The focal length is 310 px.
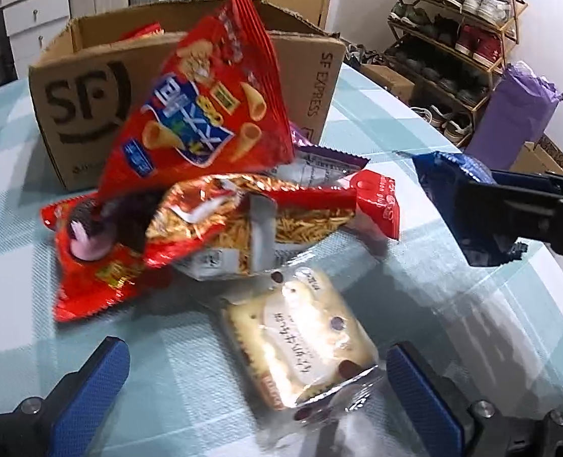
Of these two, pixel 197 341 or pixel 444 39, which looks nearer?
pixel 197 341

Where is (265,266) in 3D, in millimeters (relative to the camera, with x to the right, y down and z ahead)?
(-7, 16, 134)

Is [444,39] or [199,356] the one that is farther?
[444,39]

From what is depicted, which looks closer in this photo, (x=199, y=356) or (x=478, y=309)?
(x=199, y=356)

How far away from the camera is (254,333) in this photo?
0.135 meters

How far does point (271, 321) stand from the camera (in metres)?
0.139

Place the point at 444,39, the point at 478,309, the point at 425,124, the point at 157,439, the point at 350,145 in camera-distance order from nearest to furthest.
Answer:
the point at 157,439 < the point at 478,309 < the point at 350,145 < the point at 425,124 < the point at 444,39

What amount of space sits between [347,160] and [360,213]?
1.81 inches

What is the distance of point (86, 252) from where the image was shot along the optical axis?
5.54 inches

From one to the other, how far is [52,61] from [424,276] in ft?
0.911

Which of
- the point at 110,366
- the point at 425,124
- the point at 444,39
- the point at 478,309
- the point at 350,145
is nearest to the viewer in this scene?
the point at 110,366

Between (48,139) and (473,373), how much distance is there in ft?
1.050

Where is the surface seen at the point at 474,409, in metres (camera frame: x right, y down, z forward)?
(0.054, 0.047, 0.061)

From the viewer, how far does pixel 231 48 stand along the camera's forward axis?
4.49 inches

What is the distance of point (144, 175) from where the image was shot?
116 millimetres

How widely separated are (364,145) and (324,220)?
7.11 inches

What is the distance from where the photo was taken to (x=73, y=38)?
0.208 metres

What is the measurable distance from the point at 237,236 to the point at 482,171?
0.116 meters

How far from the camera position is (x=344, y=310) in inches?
5.93

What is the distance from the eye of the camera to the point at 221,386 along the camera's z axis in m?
0.132

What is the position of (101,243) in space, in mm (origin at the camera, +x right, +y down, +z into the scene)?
(-95, 6, 145)

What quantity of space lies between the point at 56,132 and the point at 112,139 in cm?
4.3

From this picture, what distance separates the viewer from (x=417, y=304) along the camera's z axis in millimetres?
179
